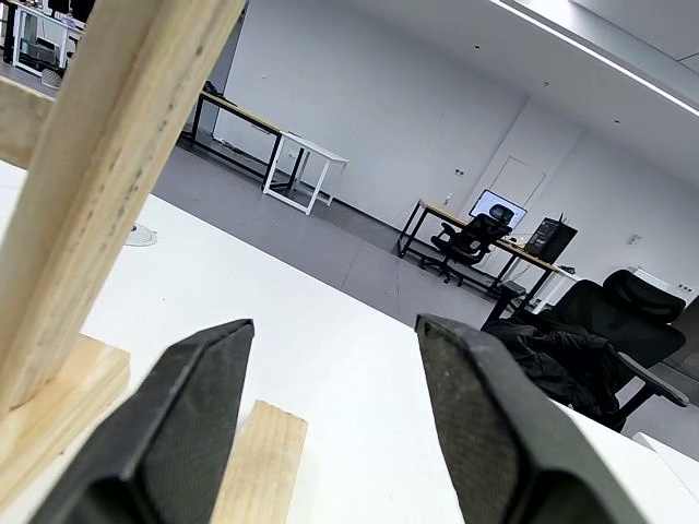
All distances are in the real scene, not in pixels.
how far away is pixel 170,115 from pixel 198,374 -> 87 mm
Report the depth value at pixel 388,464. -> 228 mm
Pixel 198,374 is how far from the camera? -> 68 mm
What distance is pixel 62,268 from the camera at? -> 103 mm
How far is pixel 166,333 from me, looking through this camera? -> 250 mm
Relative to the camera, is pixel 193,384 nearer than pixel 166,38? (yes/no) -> yes
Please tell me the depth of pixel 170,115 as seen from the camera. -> 106 mm
